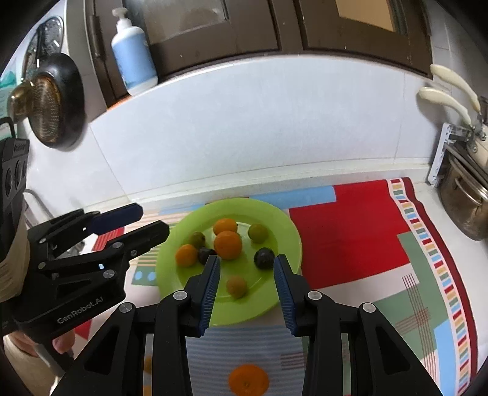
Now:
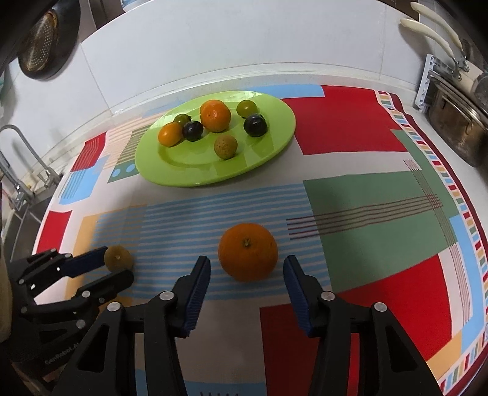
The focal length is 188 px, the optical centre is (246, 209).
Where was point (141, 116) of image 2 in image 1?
[157, 212]
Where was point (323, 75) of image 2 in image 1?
[336, 174]
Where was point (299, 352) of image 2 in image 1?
out of view
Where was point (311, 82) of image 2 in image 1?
[323, 183]
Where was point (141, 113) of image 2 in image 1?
[157, 208]
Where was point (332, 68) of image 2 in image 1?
[345, 163]
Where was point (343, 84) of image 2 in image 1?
[356, 180]
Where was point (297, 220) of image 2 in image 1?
[289, 355]
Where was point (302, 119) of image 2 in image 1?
[310, 241]
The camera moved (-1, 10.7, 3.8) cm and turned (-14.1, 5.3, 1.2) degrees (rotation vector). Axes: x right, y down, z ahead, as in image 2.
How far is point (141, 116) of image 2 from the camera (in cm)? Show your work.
In image 1: (157, 212)
Lens distortion: too large to triangulate
Depth: about 29.4 cm
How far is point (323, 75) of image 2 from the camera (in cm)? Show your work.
In image 1: (336, 174)
Lens distortion: too large to triangulate
Depth: about 25.9 cm
